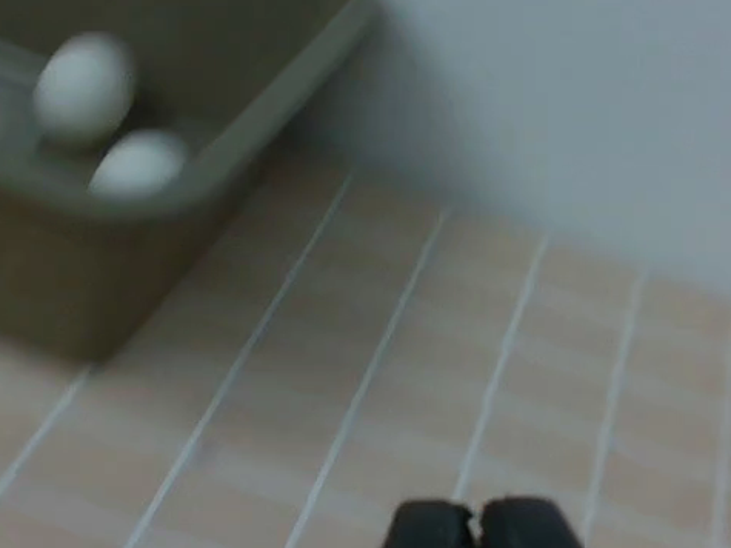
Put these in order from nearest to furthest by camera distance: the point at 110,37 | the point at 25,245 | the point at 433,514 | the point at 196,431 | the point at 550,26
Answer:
the point at 433,514 → the point at 25,245 → the point at 196,431 → the point at 550,26 → the point at 110,37

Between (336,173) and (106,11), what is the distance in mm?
129

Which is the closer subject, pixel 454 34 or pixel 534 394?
pixel 534 394

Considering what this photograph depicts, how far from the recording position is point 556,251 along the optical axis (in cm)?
65.0

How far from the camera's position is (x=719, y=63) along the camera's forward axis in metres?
0.591

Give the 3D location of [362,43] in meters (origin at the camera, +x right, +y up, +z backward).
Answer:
(-0.001, 0.106, -0.639)

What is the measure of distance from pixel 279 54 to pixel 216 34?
0.100ft

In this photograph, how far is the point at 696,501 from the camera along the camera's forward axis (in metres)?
0.527

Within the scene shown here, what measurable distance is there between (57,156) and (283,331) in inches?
5.64

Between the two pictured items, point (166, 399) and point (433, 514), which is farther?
point (166, 399)

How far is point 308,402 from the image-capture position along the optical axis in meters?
0.531

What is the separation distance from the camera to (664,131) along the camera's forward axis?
24.20 inches

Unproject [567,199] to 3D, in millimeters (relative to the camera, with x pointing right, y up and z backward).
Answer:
(94, 35, -648)

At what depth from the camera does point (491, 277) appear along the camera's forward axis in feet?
2.042

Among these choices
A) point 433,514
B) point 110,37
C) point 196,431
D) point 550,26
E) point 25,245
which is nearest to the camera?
point 433,514

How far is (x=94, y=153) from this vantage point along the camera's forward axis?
0.635 m

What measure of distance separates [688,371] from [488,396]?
98 millimetres

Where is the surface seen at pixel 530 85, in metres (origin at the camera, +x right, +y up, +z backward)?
(0.074, 0.085, -0.623)

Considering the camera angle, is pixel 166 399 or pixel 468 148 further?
pixel 468 148

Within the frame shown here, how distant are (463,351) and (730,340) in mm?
131

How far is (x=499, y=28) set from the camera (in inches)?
24.17

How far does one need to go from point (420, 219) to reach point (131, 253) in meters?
0.210

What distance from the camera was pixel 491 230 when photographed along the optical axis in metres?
0.654
